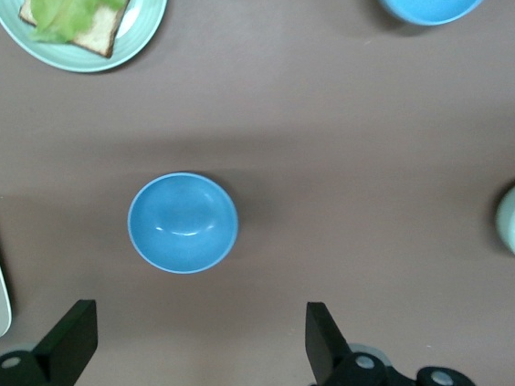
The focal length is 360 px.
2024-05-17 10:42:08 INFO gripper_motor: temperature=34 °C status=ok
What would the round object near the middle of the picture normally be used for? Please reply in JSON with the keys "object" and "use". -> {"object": "bowl", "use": "holding or serving food"}
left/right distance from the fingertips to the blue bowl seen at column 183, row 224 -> Maybe 49 mm to the left.
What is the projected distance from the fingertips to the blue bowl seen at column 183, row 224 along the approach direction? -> About 320 mm.
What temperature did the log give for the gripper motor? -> The log gave a gripper motor temperature of 34 °C.
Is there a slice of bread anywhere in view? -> Yes, there's a slice of bread near the top left.
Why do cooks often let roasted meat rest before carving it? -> Resting helps the meat hold on to its juices, so less runs out when it's cut.
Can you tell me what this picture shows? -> It's a view from above of a grey-brown surface with blue bowls, a pale green plate holding bread and something leafy green, and two black gripper fingers at the bottom edge.
